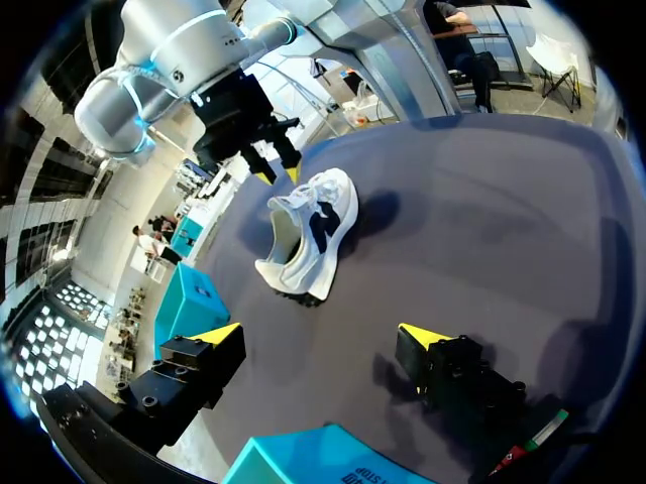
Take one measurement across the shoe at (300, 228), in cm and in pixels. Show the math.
Actual span ≈ 13.1 cm
Endpoints: (271, 217), (340, 243)
Apparent span = √((340 − 271)² + (243 − 217)²) = 74 px
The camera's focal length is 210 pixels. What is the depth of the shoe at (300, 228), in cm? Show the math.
Depth = focal length × actual span / apparent span = 210 × 13.1 / 74 = 37.2 cm
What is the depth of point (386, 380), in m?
0.224
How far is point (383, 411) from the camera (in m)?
0.200
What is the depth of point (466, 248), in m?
0.240
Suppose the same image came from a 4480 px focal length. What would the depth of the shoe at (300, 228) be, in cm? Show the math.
Depth = focal length × actual span / apparent span = 4480 × 13.1 / 74 = 793.1 cm
